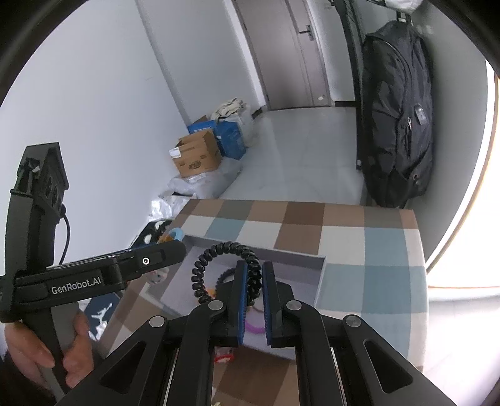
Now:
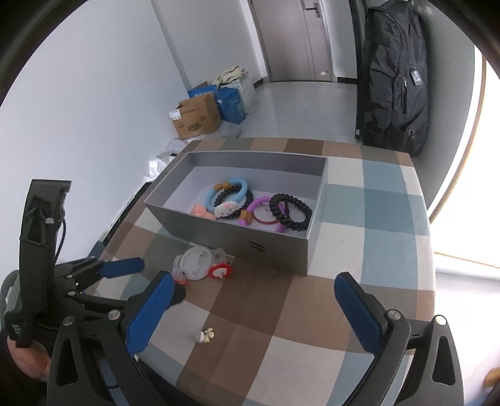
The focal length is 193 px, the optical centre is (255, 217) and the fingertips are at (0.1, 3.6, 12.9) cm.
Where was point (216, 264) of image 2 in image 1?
[220, 355]
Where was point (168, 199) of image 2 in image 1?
[165, 292]
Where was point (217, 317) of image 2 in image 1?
[223, 393]
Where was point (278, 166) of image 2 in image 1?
[277, 259]
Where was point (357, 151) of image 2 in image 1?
[359, 215]
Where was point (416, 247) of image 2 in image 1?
[411, 326]
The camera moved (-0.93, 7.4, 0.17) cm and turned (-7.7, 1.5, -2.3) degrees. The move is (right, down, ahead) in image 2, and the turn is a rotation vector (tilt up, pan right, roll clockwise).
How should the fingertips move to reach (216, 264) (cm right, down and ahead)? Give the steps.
Match in image 1: (220, 355)
Lens distortion: too large to triangulate
Depth: about 17.4 cm
Right of the camera: about -3.6 cm
Down from the camera: about 4.4 cm
From the fingertips = (right, down, depth) - fingertips = (-3.6, 4.4, 17.4) - (0.1, 3.6, 12.9) = (-3.7, 0.8, 4.5) cm
Between the fingers? no
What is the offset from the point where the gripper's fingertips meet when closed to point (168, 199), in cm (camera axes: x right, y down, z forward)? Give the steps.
Match in image 1: (165, 292)
Lens distortion: too large to triangulate
Depth: about 22.7 cm
Right of the camera: about -11.0 cm
Down from the camera: about -2.2 cm
From the fingertips = (right, down, depth) - fingertips = (-11.0, -2.2, 22.7) - (0.1, 3.6, 12.9) = (-11.1, -5.8, 9.8) cm
Between the fingers? no
